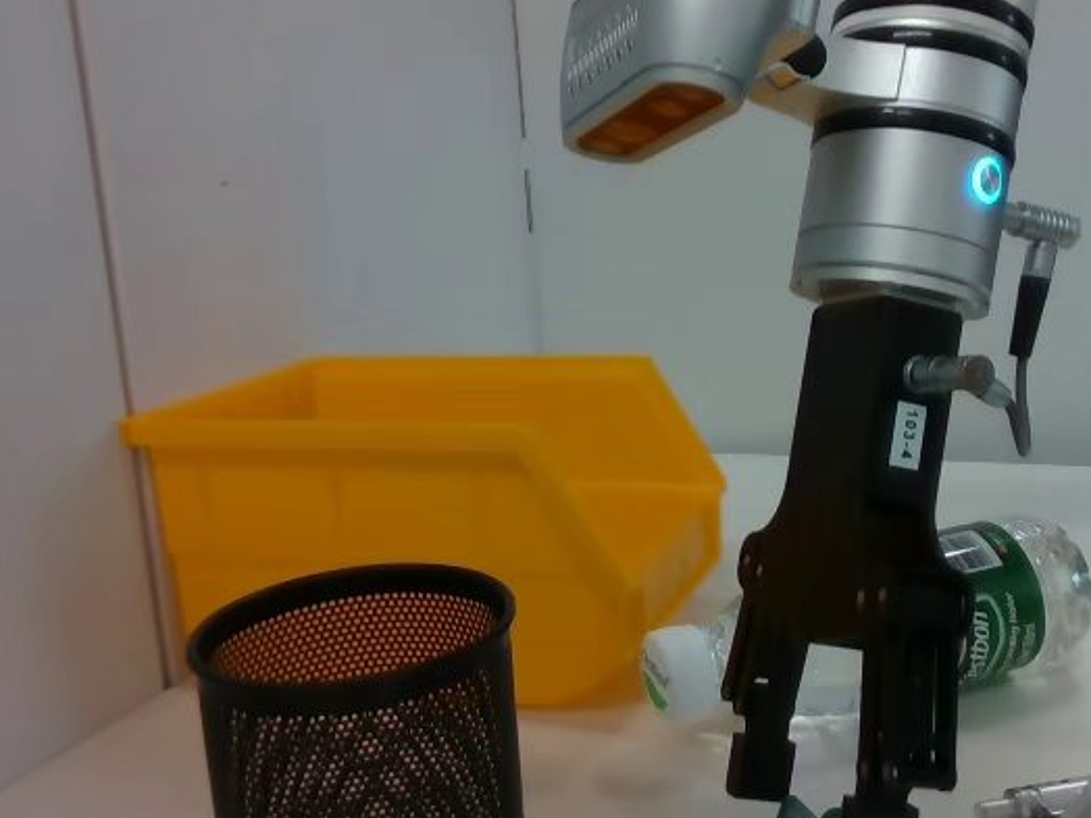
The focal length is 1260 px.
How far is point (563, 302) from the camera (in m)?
0.896
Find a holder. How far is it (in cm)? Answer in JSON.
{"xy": [363, 742], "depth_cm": 30.3}
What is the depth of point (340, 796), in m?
0.306
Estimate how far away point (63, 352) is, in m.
0.493
